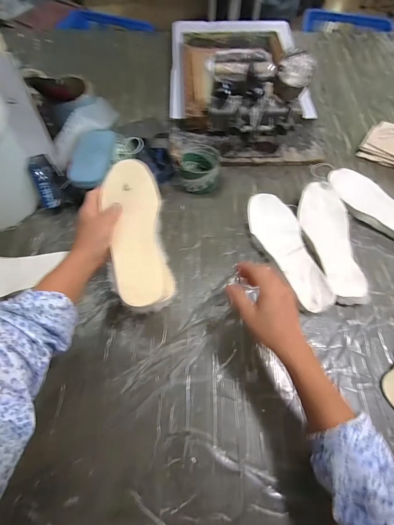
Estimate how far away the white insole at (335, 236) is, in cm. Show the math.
Edge pixels: (312, 182), (348, 305)
Physical span ≈ 24.0 cm
Span in pixels = √((348 − 312)² + (305 − 182)²) = 128 px
Focal length ≈ 270 px
Distance from the camera = focal length × physical span ÷ span in pixels = 270 × 24.0 ÷ 128 = 50.6 cm
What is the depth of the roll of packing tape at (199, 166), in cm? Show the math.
Edge pixels: (199, 144), (199, 194)
Physical span ≈ 10.5 cm
Span in pixels = 194 − 144 = 50 px
Distance from the camera = focal length × physical span ÷ span in pixels = 270 × 10.5 ÷ 50 = 56.7 cm
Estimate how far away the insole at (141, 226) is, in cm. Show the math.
Edge pixels: (122, 159), (149, 308)
Physical span ≈ 23.1 cm
Span in pixels = √((149 − 122)² + (308 − 159)²) = 151 px
Distance from the camera = focal length × physical span ÷ span in pixels = 270 × 23.1 ÷ 151 = 41.3 cm
